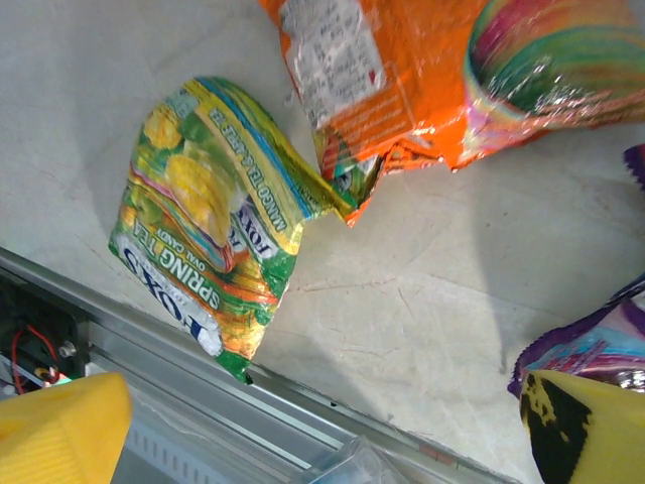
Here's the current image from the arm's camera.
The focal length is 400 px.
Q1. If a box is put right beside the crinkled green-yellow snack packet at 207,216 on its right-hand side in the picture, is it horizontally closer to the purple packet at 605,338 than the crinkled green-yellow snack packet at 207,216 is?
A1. Yes.

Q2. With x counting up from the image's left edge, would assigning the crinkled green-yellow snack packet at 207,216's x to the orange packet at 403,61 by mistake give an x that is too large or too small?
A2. Too small.

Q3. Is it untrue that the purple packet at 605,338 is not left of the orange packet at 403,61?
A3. No.

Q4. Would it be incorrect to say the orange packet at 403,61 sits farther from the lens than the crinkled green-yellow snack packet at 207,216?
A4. Yes.

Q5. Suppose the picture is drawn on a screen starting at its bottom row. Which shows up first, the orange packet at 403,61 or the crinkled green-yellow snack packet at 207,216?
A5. The crinkled green-yellow snack packet.

